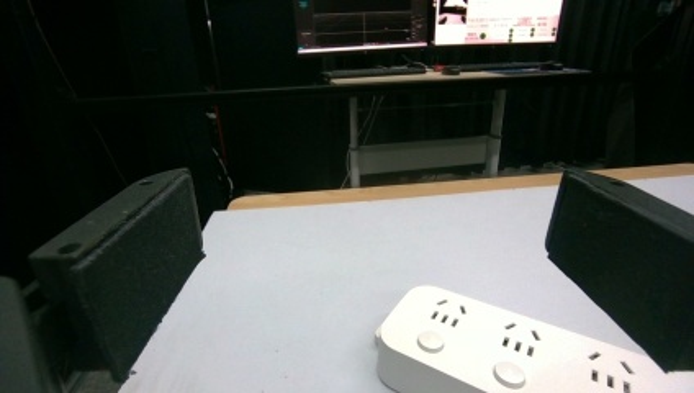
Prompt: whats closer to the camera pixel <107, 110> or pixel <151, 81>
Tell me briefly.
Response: Going with pixel <107, 110>.

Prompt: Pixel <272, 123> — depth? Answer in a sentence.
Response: I'd say 2.14 metres.

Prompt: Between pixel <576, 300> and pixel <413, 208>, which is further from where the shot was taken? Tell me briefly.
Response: Pixel <413, 208>, I'd say.

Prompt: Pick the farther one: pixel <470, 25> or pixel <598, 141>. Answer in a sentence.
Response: Pixel <598, 141> is further away.

